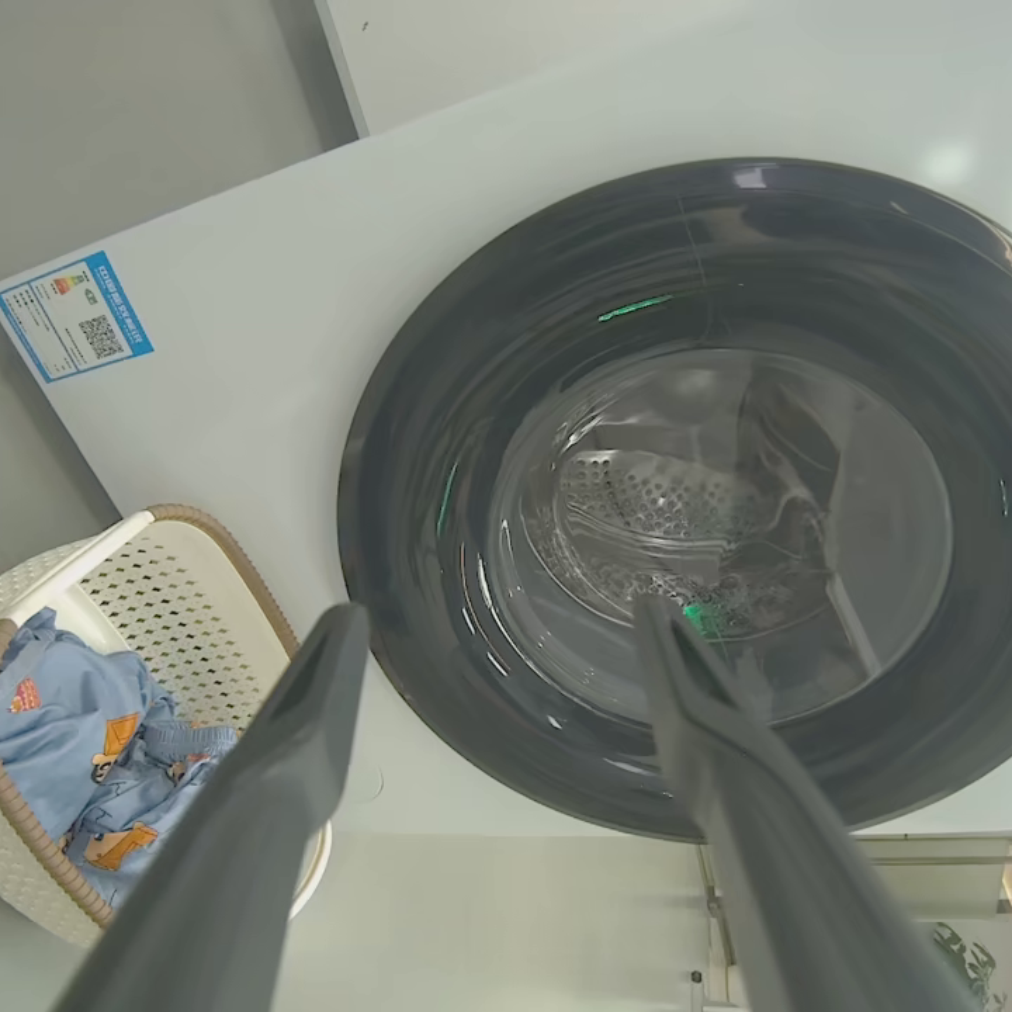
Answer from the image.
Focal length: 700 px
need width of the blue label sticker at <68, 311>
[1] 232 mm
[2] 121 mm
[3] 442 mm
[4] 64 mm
[4]
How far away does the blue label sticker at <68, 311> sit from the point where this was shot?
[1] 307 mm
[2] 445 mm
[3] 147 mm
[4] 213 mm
[2]
